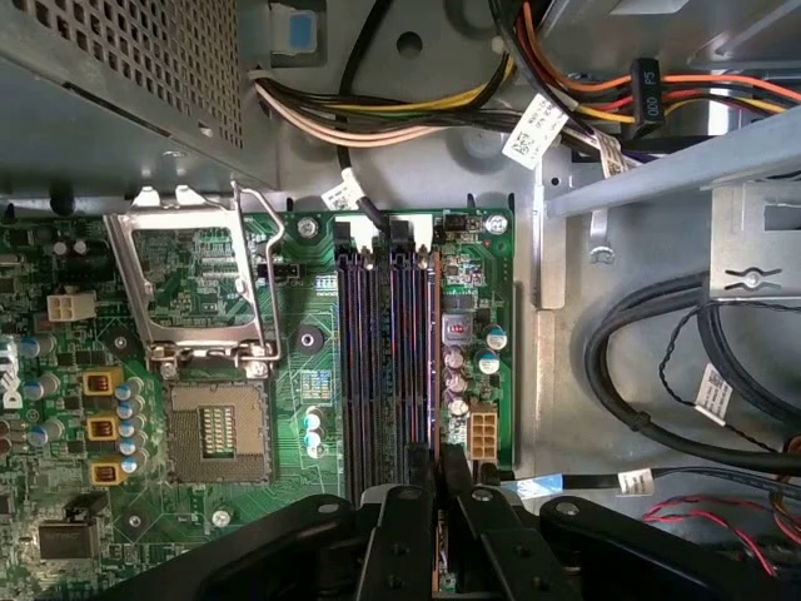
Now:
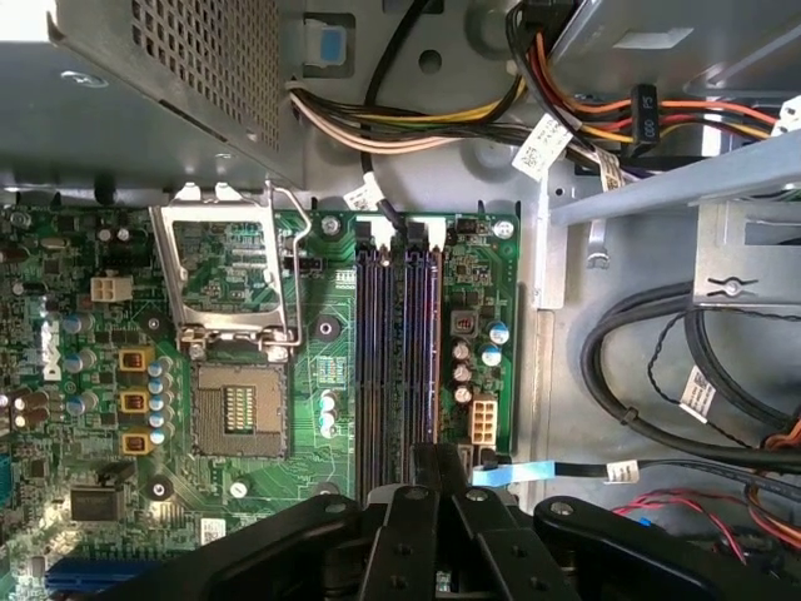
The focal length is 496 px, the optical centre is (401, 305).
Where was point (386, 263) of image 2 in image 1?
[369, 267]
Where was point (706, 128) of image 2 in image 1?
[712, 104]
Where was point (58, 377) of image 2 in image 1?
[19, 405]
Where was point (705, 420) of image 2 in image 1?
[723, 422]
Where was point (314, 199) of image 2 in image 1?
[290, 200]
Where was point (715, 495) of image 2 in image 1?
[736, 502]
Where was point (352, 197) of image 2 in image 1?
[331, 196]
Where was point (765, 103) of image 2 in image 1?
[776, 75]
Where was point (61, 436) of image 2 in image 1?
[26, 468]
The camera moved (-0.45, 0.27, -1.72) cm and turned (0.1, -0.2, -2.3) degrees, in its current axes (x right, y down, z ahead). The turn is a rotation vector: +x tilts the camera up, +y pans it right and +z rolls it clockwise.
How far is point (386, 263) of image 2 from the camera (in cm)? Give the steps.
Match in image 1: (369, 267)
Lens distortion: small
With the camera's turn undone = (369, 267) rotated by (-0.1, 0.2, 2.3) degrees = (372, 267)
Disparity in x = 372 - 386 = -14 px
Pixels from centre = 372 - 401 = -29 px
Depth = (focal length × move right - pixels from centre × move ahead) / disparity = (496 × (-0.45) - (-29) × (-1.72)) / (-14) = (-223.2 - 49.88) / (-14) = -273.08 / (-14) = 19.5 cm
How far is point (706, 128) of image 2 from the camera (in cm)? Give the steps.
Match in image 1: (712, 104)
Lens distortion: small
With the camera's turn undone = (712, 104) rotated by (-0.1, 0.2, 2.3) degrees = (722, 117)
Disparity in x = 722 - 706 = 16 px
Pixels from centre = 722 - 401 = 321 px
Depth = (focal length × move right - pixels from centre × move ahead) / disparity = (496 × (-0.45) - 321 × (-1.72)) / 16 = (-223.2 - (-552.12)) / 16 = 328.92 / 16 = 20.6 cm
